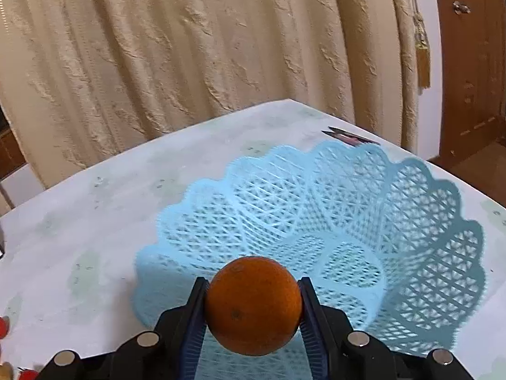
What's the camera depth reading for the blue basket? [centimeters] 19.3 centimeters
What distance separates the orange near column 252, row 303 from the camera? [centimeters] 9.7 centimeters
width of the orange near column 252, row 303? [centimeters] 3.6 centimeters
